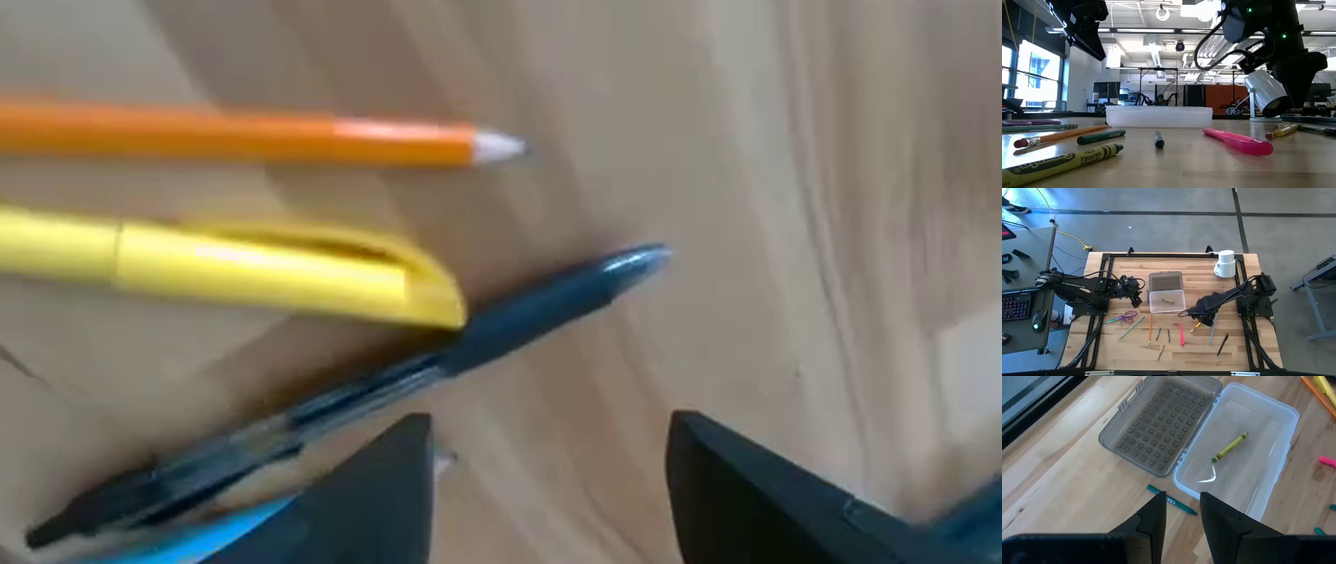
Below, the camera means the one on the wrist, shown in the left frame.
(1) What is the depth gap between the gripper fingertips and the orange pencil at column 150, row 132, along the approach direction only? No need to be exact.
Solution: About 20 mm.
(2) What is the depth gap between the gripper fingertips and the black pen at column 365, row 396, along the approach direction only? No need to be exact.
Solution: About 37 mm.
(3) What is the depth gap between the gripper fingertips and the clip at column 126, row 252, along the approach direction only? No need to be exact.
Solution: About 16 mm.
